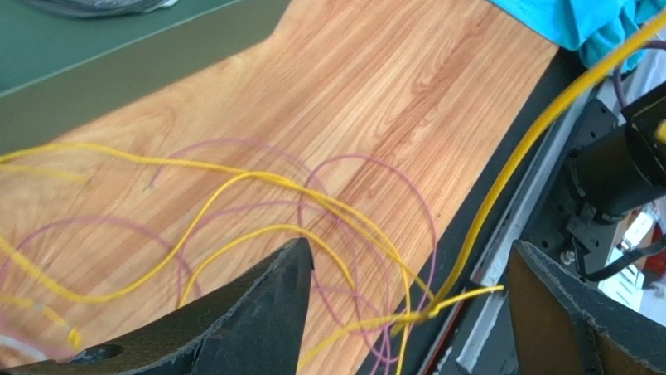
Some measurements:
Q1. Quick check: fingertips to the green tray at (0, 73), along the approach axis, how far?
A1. about 11.9 centimeters

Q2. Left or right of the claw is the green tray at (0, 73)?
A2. left

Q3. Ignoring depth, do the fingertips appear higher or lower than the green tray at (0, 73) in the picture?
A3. lower

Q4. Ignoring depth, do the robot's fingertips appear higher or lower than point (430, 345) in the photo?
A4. higher

